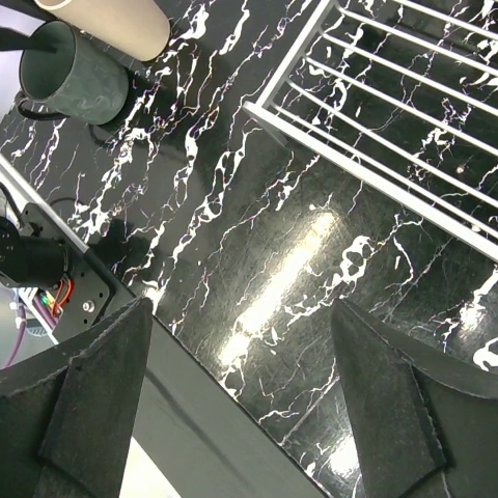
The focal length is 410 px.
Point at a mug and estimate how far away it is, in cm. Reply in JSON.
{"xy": [76, 80], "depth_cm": 42.4}
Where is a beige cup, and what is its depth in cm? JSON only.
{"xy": [133, 26], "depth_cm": 42.5}
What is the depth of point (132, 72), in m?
0.49
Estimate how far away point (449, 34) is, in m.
0.34
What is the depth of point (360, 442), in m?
0.11
